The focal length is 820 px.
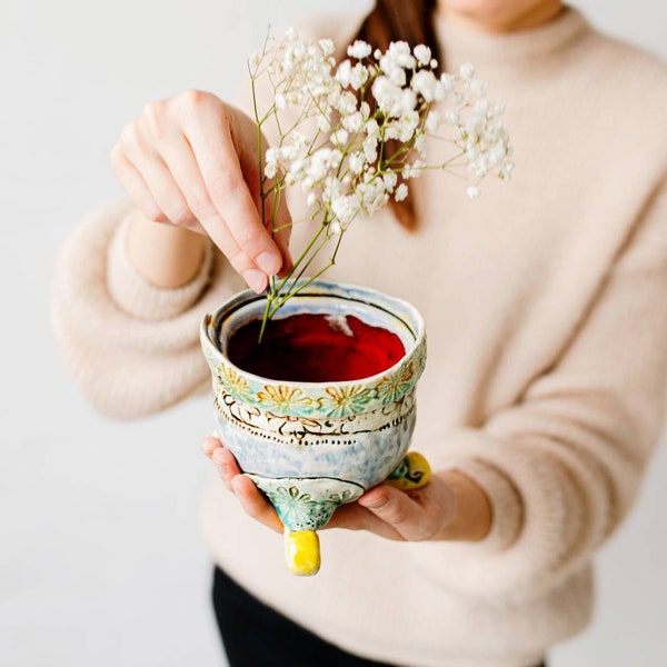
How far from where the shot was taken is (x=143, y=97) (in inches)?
47.0

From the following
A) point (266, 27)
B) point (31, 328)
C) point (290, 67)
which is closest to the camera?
point (290, 67)

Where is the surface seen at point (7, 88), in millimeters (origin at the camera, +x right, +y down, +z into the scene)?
(-469, -352, 1174)

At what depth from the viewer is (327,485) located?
1.68 feet

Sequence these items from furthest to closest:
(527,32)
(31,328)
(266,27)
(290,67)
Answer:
(31,328)
(266,27)
(527,32)
(290,67)

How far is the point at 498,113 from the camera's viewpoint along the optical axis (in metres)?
0.46

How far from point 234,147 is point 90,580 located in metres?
1.20

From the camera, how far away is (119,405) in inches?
35.4

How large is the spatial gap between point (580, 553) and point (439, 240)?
0.38 m

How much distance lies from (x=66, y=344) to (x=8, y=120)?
48 cm

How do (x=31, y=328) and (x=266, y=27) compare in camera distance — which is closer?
(x=266, y=27)

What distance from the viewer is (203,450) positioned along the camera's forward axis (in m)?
0.55

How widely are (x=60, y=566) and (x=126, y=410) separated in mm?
748

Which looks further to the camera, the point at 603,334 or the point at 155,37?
the point at 155,37

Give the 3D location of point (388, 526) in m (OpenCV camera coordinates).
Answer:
(0.04, 0.15, 0.65)

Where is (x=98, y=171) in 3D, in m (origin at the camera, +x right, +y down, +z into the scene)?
(-0.36, -0.25, 1.25)

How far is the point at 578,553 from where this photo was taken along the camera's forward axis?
0.89 m

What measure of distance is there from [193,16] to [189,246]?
508 mm

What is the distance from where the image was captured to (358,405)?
0.48m

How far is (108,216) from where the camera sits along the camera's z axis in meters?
0.91

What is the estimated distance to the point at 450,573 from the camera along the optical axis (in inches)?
35.3

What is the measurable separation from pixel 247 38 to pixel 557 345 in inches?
24.2

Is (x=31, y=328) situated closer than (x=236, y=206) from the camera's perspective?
No
